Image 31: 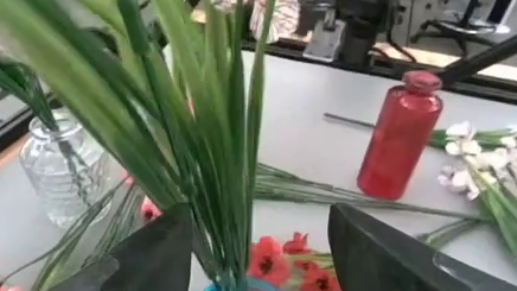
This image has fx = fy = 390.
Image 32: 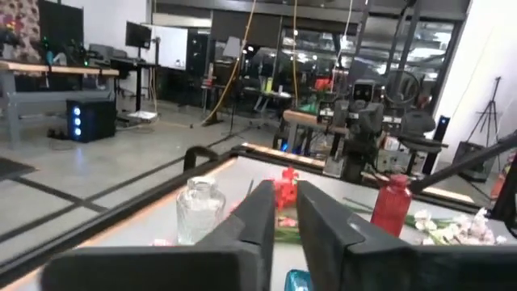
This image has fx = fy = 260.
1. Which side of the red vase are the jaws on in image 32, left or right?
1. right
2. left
2
